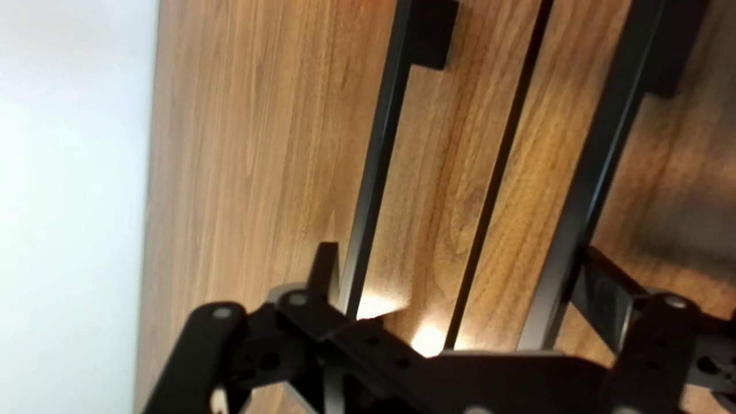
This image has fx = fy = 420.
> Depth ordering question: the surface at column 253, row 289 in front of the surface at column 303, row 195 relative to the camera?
No
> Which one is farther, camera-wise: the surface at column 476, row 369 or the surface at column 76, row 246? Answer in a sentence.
Of the surface at column 476, row 369 and the surface at column 76, row 246, the more remote from the camera is the surface at column 76, row 246.
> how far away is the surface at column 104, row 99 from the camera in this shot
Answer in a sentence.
In this image, the depth of the surface at column 104, row 99 is roughly 24.7 in.
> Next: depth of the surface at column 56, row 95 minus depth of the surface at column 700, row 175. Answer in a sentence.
Along the optical axis, the surface at column 56, row 95 is offset behind the surface at column 700, row 175 by 17.6 in.
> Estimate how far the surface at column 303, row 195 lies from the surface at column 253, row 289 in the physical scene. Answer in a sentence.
As the crow flies, the surface at column 253, row 289 to the surface at column 303, row 195 is 5.3 in.
